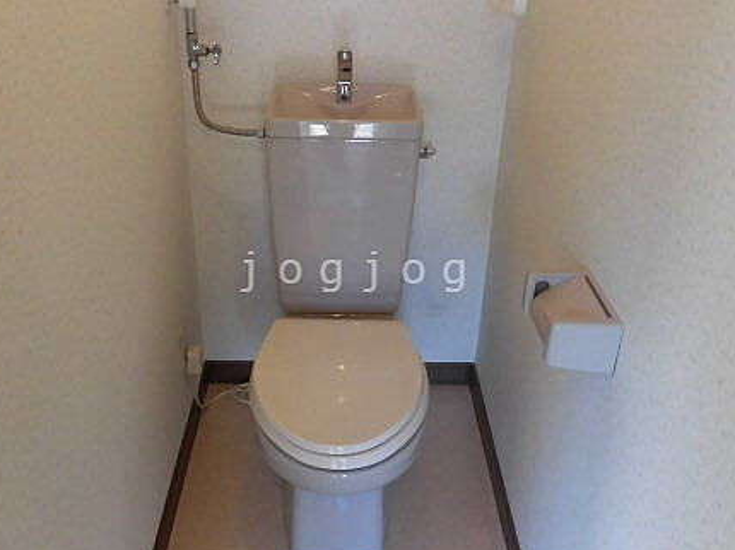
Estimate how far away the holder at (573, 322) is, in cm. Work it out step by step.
Edge pixels: (576, 270), (576, 372)
Physical size ≈ 15.6 cm
Apparent size = 372 − 270 = 102 px
Focal length ≈ 760 px
Distance from the camera = focal length × physical size ÷ apparent size = 760 × 15.6 ÷ 102 = 116.2 cm
